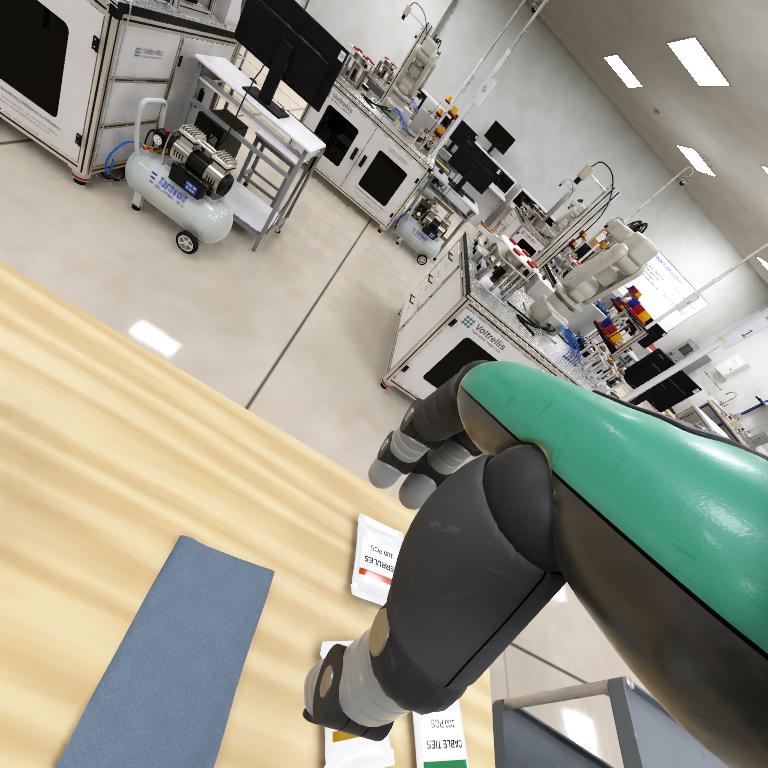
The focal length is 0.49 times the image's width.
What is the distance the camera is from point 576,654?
214.6 centimetres

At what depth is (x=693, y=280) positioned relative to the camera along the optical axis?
8.674 metres

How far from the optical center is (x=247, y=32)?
1975 millimetres

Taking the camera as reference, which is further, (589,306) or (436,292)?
(589,306)

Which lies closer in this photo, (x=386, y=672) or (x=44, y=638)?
(x=386, y=672)

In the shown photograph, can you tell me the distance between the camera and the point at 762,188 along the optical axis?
490.3cm

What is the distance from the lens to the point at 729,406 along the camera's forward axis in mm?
8097

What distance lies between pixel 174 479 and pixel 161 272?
5.725 ft

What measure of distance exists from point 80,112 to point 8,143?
0.451 meters

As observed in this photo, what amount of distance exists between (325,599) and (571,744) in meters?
1.072

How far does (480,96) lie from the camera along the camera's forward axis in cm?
349.5

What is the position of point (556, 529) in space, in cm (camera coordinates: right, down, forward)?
(3.6, 3.0, 8.1)

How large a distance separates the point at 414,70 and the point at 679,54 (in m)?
2.756

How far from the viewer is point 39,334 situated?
601mm

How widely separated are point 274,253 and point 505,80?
7.018m

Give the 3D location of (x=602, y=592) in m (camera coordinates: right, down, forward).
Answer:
(0.039, 0.037, 0.070)

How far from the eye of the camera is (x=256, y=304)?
2.276m

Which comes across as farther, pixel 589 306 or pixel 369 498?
pixel 589 306

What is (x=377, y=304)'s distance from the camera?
3232mm

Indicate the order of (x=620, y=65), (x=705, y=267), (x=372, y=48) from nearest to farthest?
(x=620, y=65), (x=372, y=48), (x=705, y=267)

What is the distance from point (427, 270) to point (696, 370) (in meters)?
8.321

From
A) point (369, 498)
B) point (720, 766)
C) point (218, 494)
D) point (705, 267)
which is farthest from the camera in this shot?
point (705, 267)

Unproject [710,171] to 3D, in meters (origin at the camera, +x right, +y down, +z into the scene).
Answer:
(4.911, -3.196, 5.868)
